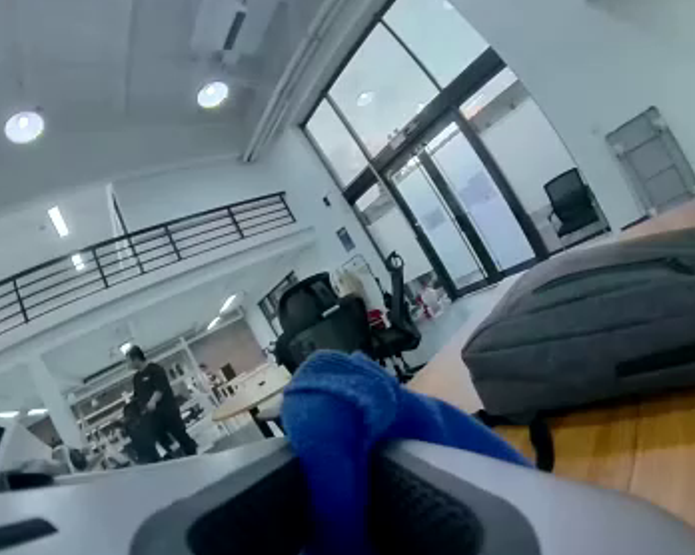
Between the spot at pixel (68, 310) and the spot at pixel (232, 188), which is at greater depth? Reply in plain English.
The spot at pixel (232, 188), I'd say.
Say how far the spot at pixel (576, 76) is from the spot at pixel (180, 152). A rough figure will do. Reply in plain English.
Approximately 22 ft.
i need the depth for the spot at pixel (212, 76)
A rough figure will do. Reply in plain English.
Looks like 16 ft.
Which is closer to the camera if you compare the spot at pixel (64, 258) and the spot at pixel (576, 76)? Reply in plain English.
The spot at pixel (576, 76), I think.
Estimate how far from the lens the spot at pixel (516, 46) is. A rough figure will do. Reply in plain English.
Its depth is about 9 ft.
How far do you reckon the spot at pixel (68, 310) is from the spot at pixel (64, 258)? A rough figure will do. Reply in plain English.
Somewhere around 3 ft.
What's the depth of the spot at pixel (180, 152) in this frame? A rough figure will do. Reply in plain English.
That's 18 ft.
